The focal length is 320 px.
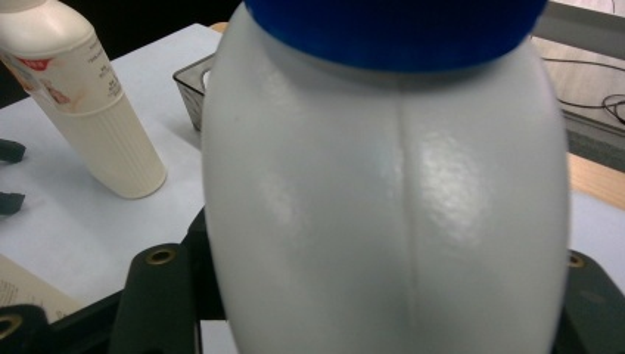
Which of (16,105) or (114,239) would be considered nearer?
(114,239)

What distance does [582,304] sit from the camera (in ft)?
0.21

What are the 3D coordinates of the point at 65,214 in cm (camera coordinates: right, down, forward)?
(-25.4, 3.9, 32.8)

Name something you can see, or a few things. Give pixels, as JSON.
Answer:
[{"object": "white bottle", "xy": [383, 199]}]

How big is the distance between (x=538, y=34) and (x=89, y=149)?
171.7 centimetres

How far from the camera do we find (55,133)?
40.8cm

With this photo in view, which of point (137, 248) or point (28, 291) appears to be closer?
point (28, 291)

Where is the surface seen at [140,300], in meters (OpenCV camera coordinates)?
(-0.034, 0.025, 0.064)

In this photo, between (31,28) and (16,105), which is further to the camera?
(16,105)

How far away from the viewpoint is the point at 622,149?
1.27 m

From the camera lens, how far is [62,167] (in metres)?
0.37

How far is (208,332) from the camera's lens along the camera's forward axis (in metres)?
0.25

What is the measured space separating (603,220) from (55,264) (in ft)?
1.74

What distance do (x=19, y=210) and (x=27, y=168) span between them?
0.06m

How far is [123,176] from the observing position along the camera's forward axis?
31.4 cm

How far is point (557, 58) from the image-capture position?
5.643 feet

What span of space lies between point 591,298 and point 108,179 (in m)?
0.36

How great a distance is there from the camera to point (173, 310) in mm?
61
